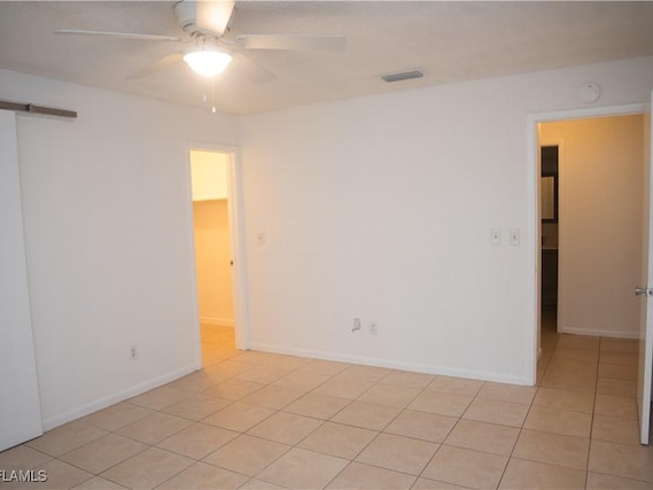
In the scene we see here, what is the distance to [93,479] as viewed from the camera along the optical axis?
2.67 metres

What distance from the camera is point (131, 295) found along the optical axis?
3.85 m

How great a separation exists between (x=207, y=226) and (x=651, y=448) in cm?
494

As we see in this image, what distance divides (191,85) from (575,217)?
4015 millimetres

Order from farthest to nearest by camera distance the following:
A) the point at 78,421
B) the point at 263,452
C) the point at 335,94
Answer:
the point at 335,94 > the point at 78,421 > the point at 263,452

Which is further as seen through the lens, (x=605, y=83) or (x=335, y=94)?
(x=335, y=94)

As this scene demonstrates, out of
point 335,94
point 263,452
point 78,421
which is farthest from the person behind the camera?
point 335,94

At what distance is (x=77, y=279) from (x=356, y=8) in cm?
265

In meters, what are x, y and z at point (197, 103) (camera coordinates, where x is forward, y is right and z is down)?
(4.26, -1.13, -1.24)

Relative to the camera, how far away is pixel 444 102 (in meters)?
3.84

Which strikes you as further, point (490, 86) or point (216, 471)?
point (490, 86)

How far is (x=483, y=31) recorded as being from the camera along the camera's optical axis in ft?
8.74

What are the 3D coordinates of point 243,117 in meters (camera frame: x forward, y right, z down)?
(4.82, -0.82, -1.27)

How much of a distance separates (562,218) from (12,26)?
4965 mm

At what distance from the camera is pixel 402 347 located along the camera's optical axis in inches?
166

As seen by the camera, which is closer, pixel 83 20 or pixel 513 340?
pixel 83 20

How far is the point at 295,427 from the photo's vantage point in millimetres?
3192

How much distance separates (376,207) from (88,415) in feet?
9.04

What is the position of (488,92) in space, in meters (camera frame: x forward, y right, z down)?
(3.68, 1.24, -1.17)

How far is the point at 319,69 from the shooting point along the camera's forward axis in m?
3.31

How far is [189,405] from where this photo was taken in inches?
143

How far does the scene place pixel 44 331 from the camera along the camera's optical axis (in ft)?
10.8

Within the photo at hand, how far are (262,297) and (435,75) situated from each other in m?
2.69
